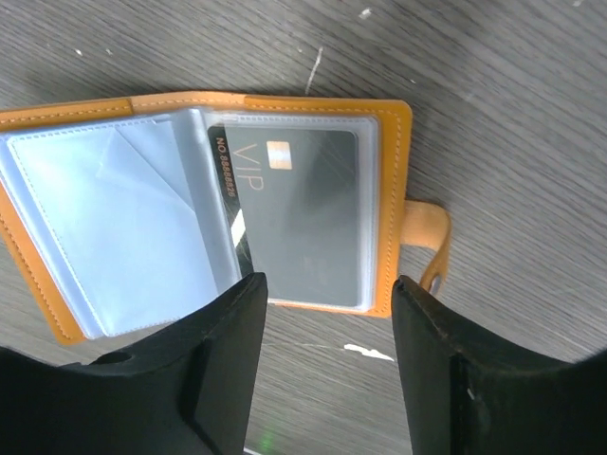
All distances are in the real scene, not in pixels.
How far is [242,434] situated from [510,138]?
0.421 feet

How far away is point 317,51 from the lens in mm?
137

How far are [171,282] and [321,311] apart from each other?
0.075 m

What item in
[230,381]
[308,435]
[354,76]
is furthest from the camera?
[308,435]

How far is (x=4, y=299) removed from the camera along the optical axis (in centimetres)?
25.1

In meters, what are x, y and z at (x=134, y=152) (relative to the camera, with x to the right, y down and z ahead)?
(-0.060, -0.027, 0.153)

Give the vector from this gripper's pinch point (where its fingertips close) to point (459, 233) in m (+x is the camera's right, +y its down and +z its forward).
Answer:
(0.057, -0.017, 0.018)

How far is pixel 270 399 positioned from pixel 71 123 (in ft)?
0.653

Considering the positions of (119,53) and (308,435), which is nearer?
(119,53)

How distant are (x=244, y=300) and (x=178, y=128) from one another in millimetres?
73

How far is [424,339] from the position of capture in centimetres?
9.0

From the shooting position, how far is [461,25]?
4.85 inches

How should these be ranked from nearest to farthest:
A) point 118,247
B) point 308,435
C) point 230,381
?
1. point 230,381
2. point 118,247
3. point 308,435

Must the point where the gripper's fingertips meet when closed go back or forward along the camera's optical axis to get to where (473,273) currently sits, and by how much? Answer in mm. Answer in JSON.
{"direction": "forward", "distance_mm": 28}

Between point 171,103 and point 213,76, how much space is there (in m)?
0.019

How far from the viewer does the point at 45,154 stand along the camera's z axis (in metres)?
0.146

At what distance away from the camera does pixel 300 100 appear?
14.0 cm

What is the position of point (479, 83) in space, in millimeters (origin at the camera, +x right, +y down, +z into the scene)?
(58, -48, 132)

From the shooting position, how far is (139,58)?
150mm

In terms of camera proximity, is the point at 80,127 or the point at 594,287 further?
the point at 594,287

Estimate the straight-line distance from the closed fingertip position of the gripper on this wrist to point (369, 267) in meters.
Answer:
0.029

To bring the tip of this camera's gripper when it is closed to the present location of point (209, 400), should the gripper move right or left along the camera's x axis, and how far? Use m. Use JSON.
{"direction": "left", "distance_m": 0.027}

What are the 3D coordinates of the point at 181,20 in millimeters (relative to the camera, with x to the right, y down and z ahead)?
(-40, -69, 140)

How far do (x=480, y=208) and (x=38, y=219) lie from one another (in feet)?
0.543

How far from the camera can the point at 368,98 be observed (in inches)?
5.58

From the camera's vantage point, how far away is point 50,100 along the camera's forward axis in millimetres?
167

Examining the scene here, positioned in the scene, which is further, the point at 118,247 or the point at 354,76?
the point at 118,247
